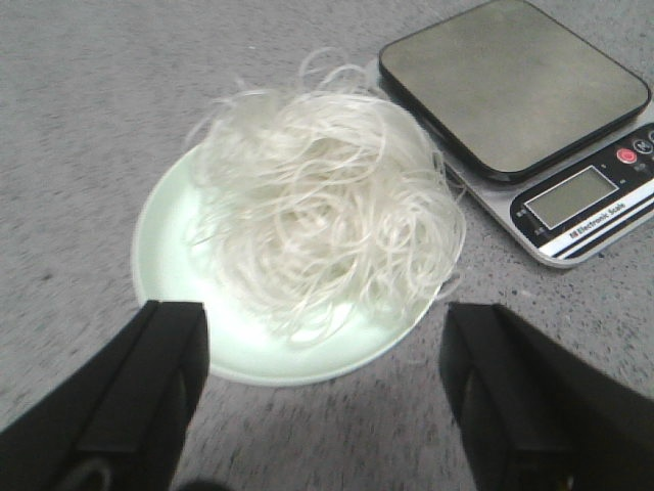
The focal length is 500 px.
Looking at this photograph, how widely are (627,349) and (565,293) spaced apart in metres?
0.040

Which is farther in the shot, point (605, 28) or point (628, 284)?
point (605, 28)

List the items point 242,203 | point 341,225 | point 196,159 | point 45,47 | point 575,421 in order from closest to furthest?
point 575,421, point 341,225, point 242,203, point 196,159, point 45,47

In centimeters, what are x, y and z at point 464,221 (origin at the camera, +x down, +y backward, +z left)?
(-0.1, -30.4, -8.3)

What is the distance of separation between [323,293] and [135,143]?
0.186 meters

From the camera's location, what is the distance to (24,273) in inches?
11.92

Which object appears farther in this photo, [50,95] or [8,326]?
[50,95]

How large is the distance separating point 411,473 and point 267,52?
1.076ft

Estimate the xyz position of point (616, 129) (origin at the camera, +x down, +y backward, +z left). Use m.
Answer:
(-0.058, -0.315, -0.180)

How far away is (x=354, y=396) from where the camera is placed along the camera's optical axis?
0.252 m

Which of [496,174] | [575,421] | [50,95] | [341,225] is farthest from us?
[50,95]

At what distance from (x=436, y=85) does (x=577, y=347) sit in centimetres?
17.8

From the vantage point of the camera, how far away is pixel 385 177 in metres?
0.252

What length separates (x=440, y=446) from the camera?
0.237 meters

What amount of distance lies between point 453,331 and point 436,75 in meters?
0.265

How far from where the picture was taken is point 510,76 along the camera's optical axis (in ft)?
1.091

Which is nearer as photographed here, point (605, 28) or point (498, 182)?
point (498, 182)

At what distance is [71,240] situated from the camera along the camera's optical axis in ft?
1.033

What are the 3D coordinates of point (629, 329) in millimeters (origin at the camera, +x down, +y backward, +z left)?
(56, -266, -159)

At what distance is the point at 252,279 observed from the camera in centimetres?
28.6

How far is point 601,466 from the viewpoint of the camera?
2.70 inches

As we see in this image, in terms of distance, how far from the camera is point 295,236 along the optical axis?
251 mm

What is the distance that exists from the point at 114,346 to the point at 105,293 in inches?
8.73
